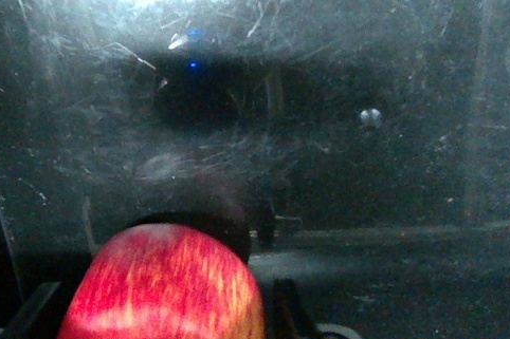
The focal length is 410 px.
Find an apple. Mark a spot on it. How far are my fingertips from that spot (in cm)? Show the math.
Where the fingertips would meet: at (170, 294), depth ≈ 16.4 cm
Apple: at (165, 312), depth ≈ 12.0 cm
Forward = object depth - fingertip depth = 12.0 - 16.4 = -4.4 cm
Right of the fingertips ≈ 0.1 cm
Down from the fingertips ≈ -1.2 cm
Distance = √(forward² + right² + down²) = √((-4.4)² + 0.1² + (-1.2)²) = 4.6 cm
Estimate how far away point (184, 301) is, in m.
0.122
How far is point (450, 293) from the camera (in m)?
0.170
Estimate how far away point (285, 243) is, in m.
0.166
